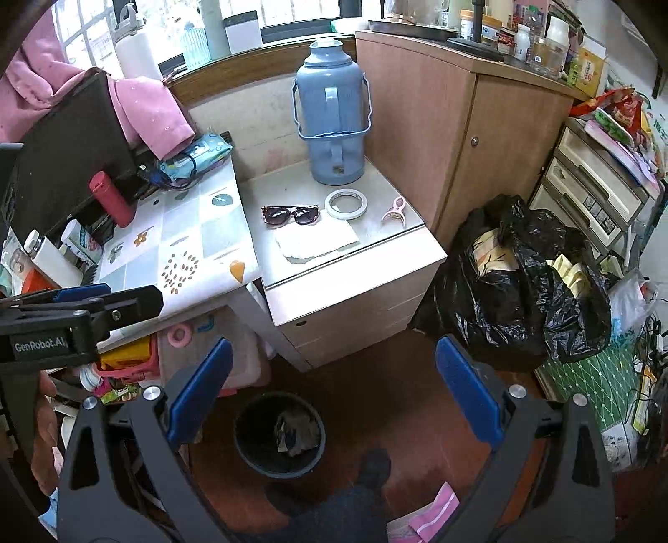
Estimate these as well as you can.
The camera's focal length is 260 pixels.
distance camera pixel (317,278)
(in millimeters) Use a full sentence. From the lens, pixel (317,278) is about 536 mm away.
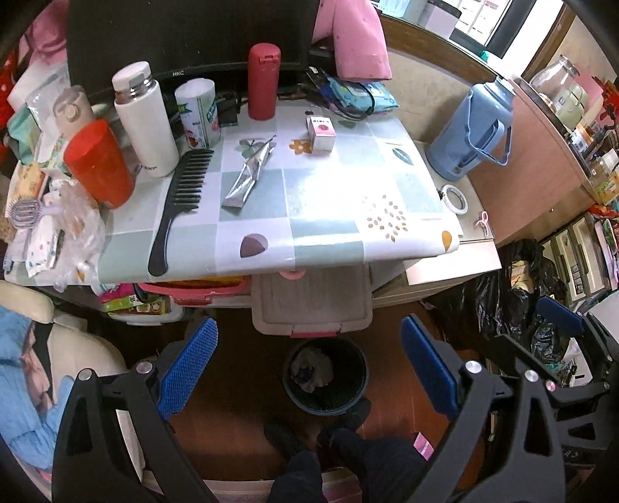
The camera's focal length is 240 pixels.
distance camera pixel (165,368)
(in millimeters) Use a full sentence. From the lens, pixel (165,368) is about 71 mm away.
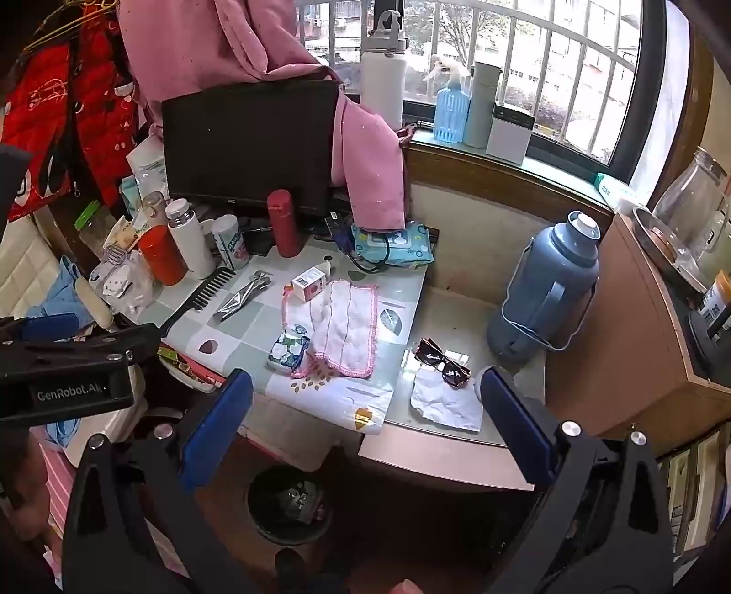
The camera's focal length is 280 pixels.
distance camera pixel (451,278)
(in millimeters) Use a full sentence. From the lens, pixel (451,278) is about 774 mm away.
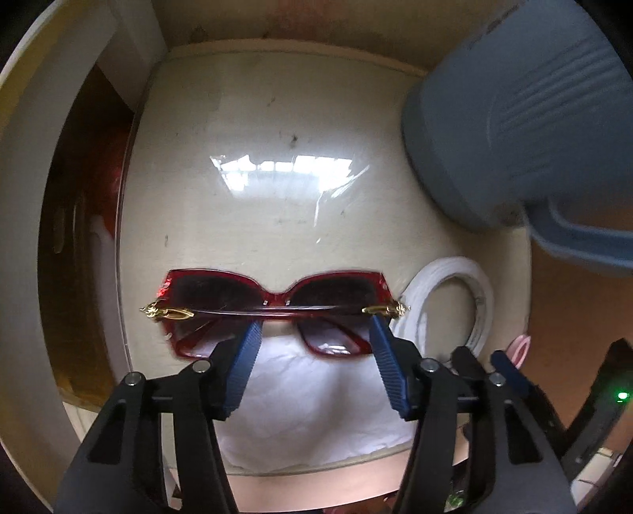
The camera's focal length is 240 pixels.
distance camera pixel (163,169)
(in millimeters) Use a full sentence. From the lens, pixel (163,169) is about 140 mm away.
